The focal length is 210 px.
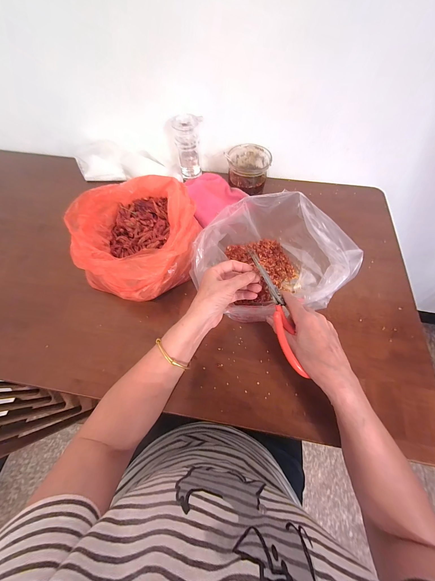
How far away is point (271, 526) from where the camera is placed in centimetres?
20.5

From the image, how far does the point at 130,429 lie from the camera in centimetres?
27.0

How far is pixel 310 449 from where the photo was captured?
919 mm

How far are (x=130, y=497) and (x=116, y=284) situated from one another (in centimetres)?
26.5

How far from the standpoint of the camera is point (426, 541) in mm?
233

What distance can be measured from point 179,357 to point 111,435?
11.9cm

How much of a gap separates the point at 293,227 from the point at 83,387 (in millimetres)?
470

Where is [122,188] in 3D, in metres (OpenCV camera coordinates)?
(-0.194, -0.209, 0.436)

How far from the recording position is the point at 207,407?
0.333 meters

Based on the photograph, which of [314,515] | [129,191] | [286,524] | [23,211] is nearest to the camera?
[286,524]

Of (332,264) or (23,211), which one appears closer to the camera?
(332,264)

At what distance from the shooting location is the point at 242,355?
36.6 cm

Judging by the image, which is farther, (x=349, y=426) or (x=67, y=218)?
(x=67, y=218)

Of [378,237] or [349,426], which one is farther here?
[378,237]

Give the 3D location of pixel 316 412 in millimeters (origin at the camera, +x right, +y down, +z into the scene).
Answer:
(148, 183, 319)

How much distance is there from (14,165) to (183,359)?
75.2cm

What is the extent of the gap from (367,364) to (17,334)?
0.631 metres

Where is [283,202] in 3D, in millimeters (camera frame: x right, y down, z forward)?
(119, -158, 382)

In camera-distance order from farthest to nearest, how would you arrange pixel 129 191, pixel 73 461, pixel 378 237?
pixel 378 237, pixel 129 191, pixel 73 461

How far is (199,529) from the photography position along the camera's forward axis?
0.614ft

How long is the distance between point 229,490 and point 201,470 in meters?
0.040

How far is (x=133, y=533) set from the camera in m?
0.177

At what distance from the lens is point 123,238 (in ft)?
1.453
